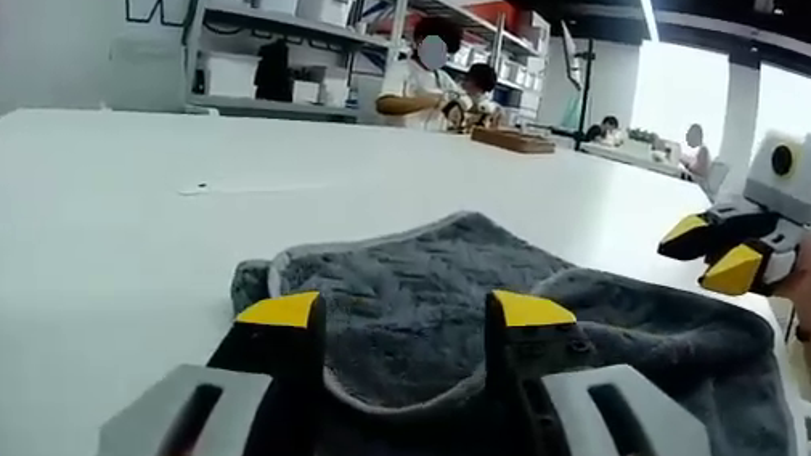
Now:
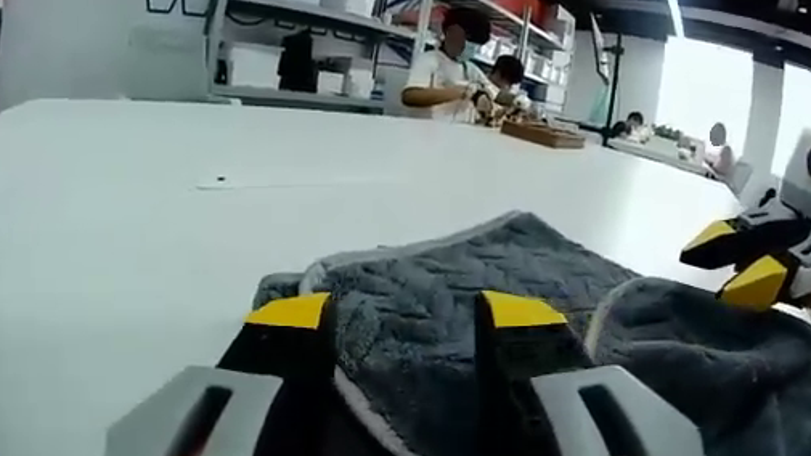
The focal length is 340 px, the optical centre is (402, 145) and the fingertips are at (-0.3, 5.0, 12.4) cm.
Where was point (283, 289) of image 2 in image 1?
[255, 272]
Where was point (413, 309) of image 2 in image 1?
[362, 289]
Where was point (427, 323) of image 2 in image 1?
[374, 301]
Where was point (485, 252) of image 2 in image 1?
[433, 247]
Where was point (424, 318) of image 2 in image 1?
[371, 297]
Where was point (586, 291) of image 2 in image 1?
[523, 280]
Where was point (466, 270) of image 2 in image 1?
[413, 261]
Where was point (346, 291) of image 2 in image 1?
[308, 275]
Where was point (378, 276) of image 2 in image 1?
[335, 264]
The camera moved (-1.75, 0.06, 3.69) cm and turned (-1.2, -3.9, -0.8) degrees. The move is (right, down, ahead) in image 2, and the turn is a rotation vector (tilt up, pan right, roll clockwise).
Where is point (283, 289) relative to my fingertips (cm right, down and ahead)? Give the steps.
Match in image 1: (255, 272)
Lens distortion: significant, but it mostly cancels in the depth
Corrected for the turn = (255, 272) rotated by (1.2, 3.9, 0.8) degrees = (281, 259)
Shift in y = 259 - 289 = -30 px
Pixels from centre = 259 - 145 = 114 px
Depth = (focal length * move down - pixels from centre * move ahead) / shift = (340 * 0.06 - 114 * 3.69) / (-30) = (20.4 - 420.66) / (-30) = -400.26 / (-30) = 13.3 cm
Right of the camera ≈ -5.2 cm
Down from the camera ≈ 6.4 cm
From the fingertips = (right, down, depth) - fingertips = (-5.2, 6.4, 13.3) - (-0.3, 5.0, 12.4) = (-4.9, 1.4, 0.9) cm
Between the fingers? maybe
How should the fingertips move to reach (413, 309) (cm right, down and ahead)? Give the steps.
Match in image 1: (362, 289)
Lens distortion: small
Corrected for the turn = (362, 289) rotated by (1.2, 3.9, 0.8) degrees = (384, 279)
Shift in y = 279 - 309 = -30 px
Pixels from centre = 279 - 145 = 134 px
Depth = (focal length * move down - pixels from centre * move ahead) / shift = (340 * 0.06 - 134 * 3.69) / (-30) = (20.4 - 494.46) / (-30) = -474.06 / (-30) = 15.8 cm
Right of the camera ≈ 0.6 cm
Down from the camera ≈ 8.3 cm
From the fingertips = (right, down, depth) - fingertips = (0.6, 8.3, 15.8) - (-0.3, 5.0, 12.4) = (0.9, 3.3, 3.4) cm
Between the fingers? no
